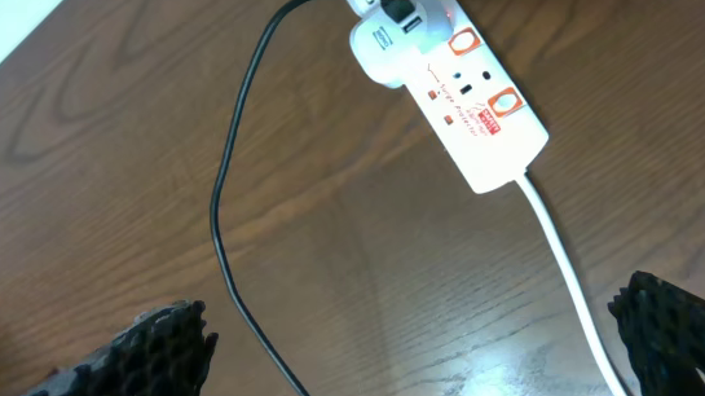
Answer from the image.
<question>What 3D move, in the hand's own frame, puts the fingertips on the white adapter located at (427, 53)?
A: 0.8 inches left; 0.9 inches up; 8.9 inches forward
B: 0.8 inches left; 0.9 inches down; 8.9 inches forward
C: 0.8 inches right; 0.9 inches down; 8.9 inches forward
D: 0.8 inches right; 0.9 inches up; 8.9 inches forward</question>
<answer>D</answer>
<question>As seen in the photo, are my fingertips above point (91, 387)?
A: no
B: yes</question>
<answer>B</answer>
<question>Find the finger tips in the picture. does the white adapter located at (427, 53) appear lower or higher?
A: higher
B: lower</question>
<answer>A</answer>
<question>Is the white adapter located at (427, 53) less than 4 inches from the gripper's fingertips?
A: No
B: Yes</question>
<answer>A</answer>
